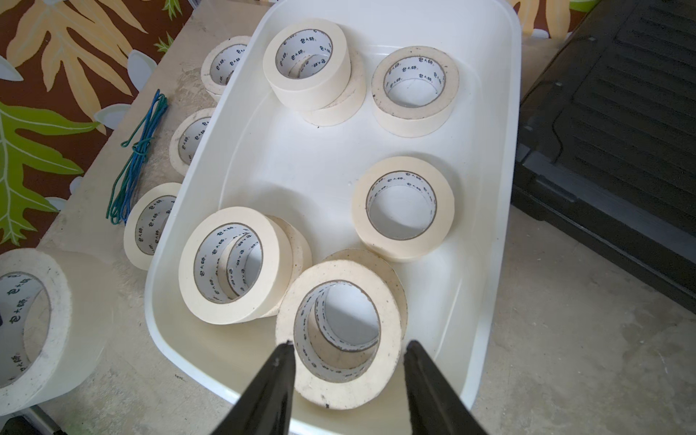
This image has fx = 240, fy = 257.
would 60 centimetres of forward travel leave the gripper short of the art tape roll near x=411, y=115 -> no
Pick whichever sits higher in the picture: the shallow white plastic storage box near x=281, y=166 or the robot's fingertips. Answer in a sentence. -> In the picture, the shallow white plastic storage box near x=281, y=166 appears higher than the robot's fingertips.
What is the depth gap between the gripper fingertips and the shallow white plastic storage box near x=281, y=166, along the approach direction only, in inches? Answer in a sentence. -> For the fingertips to be even with the shallow white plastic storage box near x=281, y=166, the arm must advance 11.7 inches.
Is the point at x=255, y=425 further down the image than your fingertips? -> Yes.
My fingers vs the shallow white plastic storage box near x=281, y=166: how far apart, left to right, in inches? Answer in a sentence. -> In the left-right direction, the shallow white plastic storage box near x=281, y=166 is displaced from the claw by 4.0 inches to the left.
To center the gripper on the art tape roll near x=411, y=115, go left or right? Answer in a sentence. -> Compared with the jaws, the art tape roll near x=411, y=115 is off to the right.
